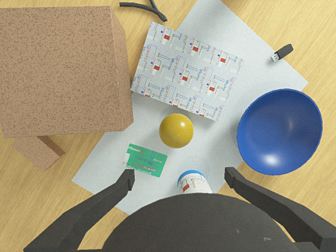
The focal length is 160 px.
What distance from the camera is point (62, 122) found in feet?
0.783

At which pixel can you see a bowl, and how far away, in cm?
[279,132], 34.1 cm

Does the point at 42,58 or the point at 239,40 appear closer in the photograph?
the point at 42,58

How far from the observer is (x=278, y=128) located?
0.339m

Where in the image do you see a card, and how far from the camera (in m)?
[145, 160], 0.346 m

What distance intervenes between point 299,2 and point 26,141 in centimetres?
58.8

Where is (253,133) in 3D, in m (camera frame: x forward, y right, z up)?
(0.339, 0.187, -0.016)

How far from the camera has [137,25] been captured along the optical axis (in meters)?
0.298

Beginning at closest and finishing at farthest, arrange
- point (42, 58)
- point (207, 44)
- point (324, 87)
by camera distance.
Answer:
point (42, 58), point (207, 44), point (324, 87)

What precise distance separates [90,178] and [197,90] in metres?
0.292

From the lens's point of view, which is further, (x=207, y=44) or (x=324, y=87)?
(x=324, y=87)

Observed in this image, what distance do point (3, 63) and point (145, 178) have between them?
0.971 ft

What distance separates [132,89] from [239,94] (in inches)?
8.60

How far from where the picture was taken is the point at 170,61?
29.7cm

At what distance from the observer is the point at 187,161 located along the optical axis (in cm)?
35.0

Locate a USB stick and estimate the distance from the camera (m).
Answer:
[282, 52], 0.304 m

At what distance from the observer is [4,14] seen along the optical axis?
0.211m

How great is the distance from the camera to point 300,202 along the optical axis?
380 millimetres

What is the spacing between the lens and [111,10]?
8.49 inches

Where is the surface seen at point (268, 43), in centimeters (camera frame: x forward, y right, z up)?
(31.1, 20.2, 16.5)

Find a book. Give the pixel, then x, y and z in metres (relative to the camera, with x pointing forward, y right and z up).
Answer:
(186, 72), at (0.301, 0.035, 0.101)

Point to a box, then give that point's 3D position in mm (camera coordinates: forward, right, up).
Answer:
(57,69), at (225, -154, 78)

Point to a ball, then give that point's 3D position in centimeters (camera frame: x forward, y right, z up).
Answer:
(176,130), at (26.9, 1.5, -0.8)
